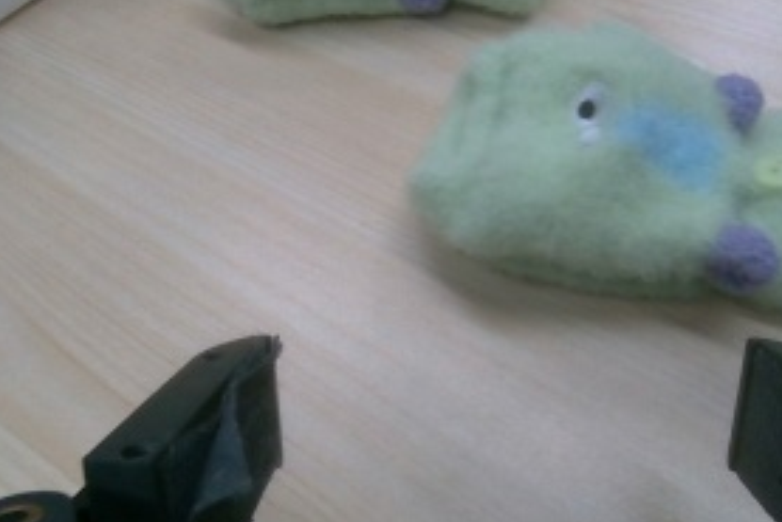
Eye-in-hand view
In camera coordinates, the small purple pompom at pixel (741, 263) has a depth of 0.136 m.
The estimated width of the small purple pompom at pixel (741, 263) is 0.015 m.
